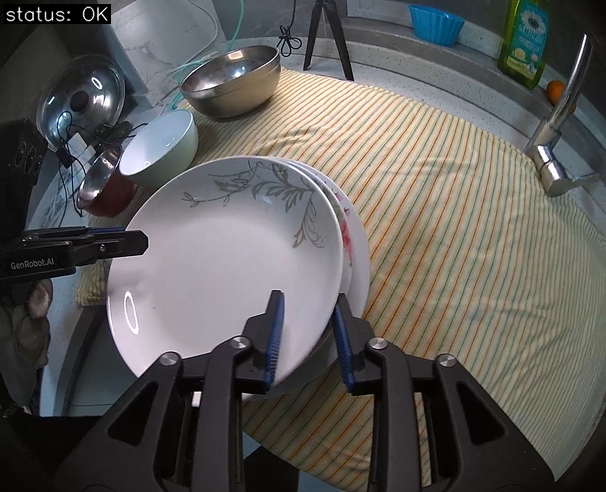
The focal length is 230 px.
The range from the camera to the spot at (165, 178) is 216 mm.
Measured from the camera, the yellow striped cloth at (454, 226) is 178 mm away.
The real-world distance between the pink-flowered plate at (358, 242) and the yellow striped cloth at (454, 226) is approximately 102 mm.
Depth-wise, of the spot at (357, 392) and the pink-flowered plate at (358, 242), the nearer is the spot at (357, 392).
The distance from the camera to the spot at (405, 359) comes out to 67 mm.
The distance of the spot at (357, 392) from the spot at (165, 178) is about 256 mm.
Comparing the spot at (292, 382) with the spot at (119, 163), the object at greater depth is the spot at (119, 163).
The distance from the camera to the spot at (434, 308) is 156 mm.
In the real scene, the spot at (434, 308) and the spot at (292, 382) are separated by 118 mm, point to point.
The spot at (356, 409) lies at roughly 135 mm from the camera.
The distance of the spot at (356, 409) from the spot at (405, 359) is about 108 mm.
